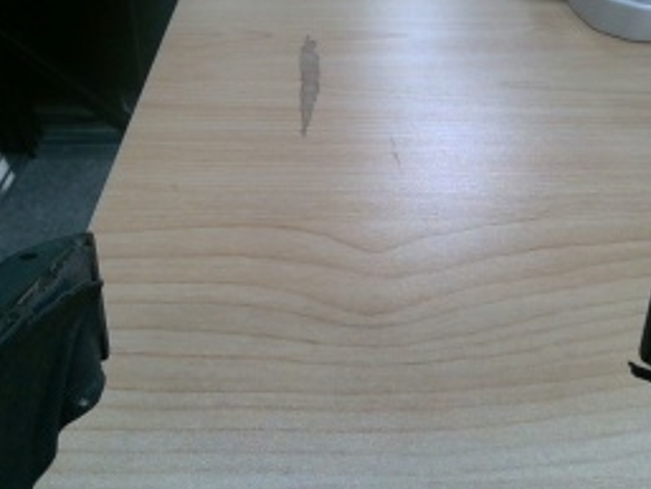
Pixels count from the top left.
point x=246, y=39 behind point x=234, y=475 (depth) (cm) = 15.8
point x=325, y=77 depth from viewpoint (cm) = 24.7
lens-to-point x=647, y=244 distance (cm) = 17.4
